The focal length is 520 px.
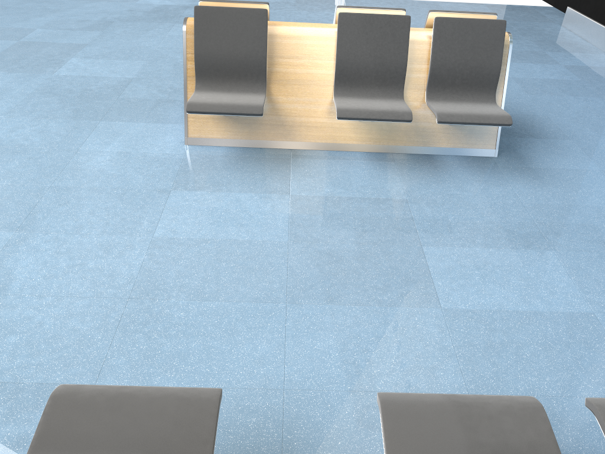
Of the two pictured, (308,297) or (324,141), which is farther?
(324,141)

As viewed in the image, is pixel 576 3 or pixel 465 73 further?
pixel 576 3

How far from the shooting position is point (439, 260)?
9.17ft

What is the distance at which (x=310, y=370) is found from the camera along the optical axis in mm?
2155

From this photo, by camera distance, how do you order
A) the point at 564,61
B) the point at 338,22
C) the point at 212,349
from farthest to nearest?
the point at 564,61, the point at 338,22, the point at 212,349

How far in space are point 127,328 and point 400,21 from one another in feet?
8.62

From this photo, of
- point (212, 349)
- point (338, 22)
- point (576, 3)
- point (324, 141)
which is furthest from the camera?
point (576, 3)

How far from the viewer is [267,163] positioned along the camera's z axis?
3.60 metres

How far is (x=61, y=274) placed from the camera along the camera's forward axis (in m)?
2.57

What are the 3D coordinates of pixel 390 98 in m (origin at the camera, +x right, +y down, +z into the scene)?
(0.61, -0.90, 3.65)

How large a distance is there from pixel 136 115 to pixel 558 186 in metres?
3.16

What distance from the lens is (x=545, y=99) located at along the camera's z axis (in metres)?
4.87

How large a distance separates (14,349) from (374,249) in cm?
177

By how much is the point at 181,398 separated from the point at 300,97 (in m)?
2.62

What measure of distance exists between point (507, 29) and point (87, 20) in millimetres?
5372

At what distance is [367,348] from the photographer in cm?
227

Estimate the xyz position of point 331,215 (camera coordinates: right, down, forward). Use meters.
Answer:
(0.17, -0.07, 3.11)

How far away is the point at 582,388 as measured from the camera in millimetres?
2140

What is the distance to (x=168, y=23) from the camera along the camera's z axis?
647 centimetres

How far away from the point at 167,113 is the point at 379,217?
2.08 m

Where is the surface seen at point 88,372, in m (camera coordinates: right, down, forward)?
(-0.86, 0.58, 2.09)

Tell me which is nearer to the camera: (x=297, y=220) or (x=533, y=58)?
(x=297, y=220)

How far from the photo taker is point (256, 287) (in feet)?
8.38
